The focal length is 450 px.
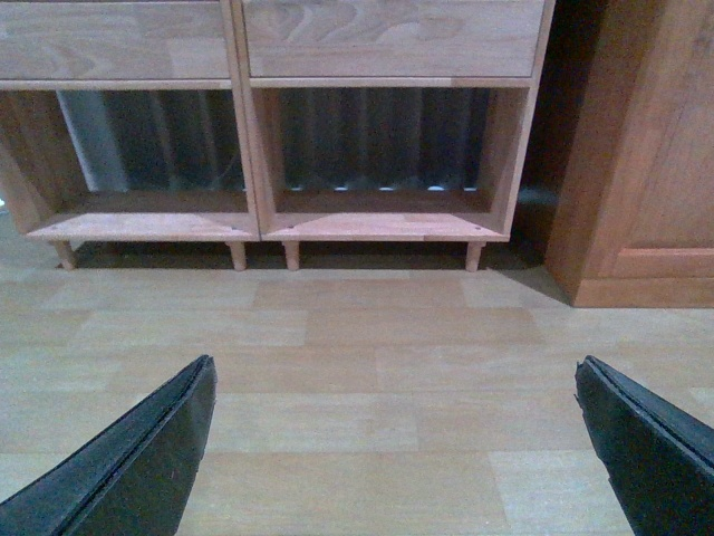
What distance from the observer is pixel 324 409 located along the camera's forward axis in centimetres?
75.4

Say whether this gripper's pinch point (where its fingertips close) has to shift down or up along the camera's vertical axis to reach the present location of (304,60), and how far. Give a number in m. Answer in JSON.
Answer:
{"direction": "up", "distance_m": 0.447}

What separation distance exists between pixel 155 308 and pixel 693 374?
43.05 inches

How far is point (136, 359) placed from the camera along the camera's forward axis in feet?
2.81

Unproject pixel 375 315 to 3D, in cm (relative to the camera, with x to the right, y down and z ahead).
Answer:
(3.9, 9.1, 96.9)

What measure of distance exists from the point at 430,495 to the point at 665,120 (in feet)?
2.57

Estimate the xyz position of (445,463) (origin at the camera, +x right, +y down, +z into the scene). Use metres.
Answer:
(0.133, 0.286, 0.664)

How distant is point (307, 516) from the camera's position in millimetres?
601

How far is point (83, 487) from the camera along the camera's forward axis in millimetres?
63

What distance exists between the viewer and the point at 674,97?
794mm

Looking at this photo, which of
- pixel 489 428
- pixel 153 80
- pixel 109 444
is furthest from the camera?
pixel 153 80

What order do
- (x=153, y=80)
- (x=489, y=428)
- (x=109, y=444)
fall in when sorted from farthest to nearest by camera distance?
(x=153, y=80) > (x=489, y=428) > (x=109, y=444)

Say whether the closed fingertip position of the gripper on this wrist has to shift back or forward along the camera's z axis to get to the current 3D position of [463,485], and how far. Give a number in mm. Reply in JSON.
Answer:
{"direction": "forward", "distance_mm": 535}

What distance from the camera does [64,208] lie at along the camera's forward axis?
122.9 cm

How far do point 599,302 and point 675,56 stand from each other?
518 mm

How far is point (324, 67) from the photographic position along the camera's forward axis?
35.00 inches

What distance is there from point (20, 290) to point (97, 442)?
4.052 feet

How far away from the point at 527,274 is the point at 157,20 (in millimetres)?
972

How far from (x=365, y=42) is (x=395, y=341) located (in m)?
0.59

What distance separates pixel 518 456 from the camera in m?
0.67

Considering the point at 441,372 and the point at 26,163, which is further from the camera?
the point at 26,163

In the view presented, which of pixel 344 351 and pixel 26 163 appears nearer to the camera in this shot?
pixel 344 351

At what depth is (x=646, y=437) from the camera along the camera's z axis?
0.08 meters

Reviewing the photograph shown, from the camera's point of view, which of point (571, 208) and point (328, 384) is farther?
point (571, 208)

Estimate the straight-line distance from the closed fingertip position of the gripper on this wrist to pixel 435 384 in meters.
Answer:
0.73

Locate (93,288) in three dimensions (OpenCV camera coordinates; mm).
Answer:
(-631, 36, 1054)

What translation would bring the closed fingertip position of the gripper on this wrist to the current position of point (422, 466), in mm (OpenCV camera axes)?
(89, 265, 561)
